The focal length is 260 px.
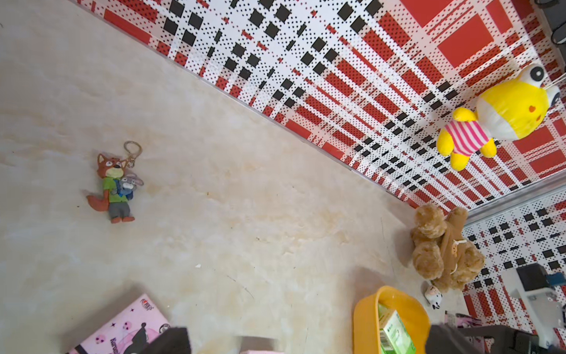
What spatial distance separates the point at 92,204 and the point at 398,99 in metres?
0.567

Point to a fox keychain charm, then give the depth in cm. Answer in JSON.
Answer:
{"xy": [115, 182], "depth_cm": 32.1}

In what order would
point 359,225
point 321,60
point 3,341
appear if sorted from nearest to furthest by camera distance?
point 3,341 < point 321,60 < point 359,225

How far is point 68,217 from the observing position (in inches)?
11.65

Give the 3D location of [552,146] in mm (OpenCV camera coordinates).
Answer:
(695, -75, 610)

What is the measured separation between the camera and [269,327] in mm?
358

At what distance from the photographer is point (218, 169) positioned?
17.24 inches

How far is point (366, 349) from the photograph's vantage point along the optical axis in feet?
1.264

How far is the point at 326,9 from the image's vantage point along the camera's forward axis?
0.443 m

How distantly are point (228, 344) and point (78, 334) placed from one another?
0.495ft

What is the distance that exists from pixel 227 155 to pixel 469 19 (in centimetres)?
46.6

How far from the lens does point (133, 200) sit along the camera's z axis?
0.340m

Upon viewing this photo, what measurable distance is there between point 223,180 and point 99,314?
0.222 m

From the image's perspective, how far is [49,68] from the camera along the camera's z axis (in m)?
0.364

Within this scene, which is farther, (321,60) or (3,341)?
(321,60)

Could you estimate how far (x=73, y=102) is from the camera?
0.360 meters

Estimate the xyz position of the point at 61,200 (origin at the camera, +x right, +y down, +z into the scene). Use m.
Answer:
(-0.233, 0.025, 0.300)

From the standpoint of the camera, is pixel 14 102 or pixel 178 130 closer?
pixel 14 102
